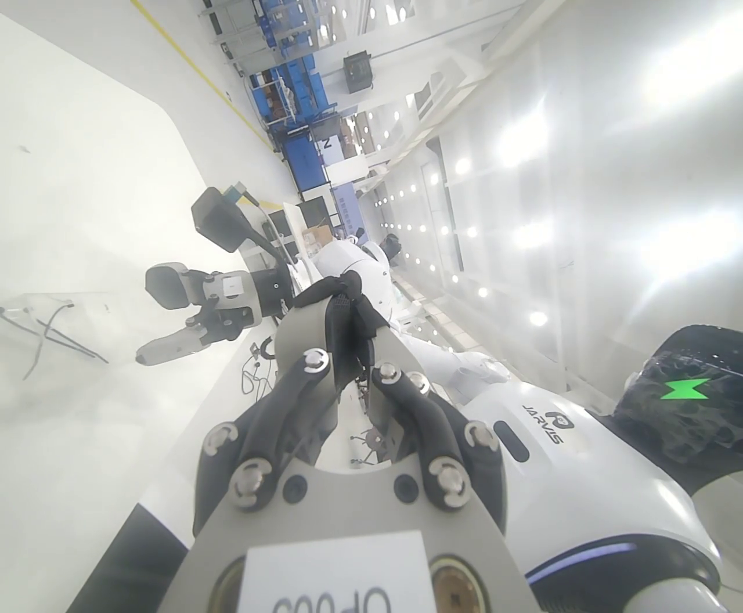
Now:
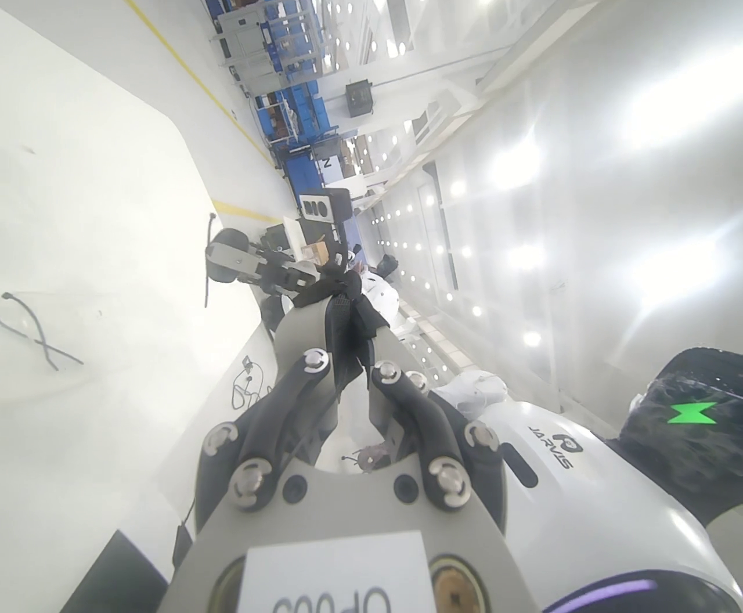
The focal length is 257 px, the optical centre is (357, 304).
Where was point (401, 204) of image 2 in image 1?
[404, 184]
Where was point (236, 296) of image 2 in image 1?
hidden
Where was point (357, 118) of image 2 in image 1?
[356, 94]
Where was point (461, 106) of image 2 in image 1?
[466, 76]
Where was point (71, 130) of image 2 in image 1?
[62, 126]
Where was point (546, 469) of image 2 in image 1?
[537, 445]
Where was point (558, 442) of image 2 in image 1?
[550, 419]
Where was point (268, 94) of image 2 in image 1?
[263, 72]
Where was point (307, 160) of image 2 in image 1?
[306, 141]
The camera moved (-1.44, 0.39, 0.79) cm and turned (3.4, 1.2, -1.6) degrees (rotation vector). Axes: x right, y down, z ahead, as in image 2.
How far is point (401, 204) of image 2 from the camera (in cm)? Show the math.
Match in image 1: (404, 184)
Lens distortion: small
Without the rotation = (404, 184) rotated by (-3.4, -1.2, 1.6) degrees = (400, 204)
Parallax in x = 400 − 401 = -1 px, too small to triangulate
Estimated depth ≈ 703.4 cm
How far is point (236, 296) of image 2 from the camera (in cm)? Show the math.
Match in image 1: hidden, so can't triangulate
Estimated depth ≈ 74.4 cm
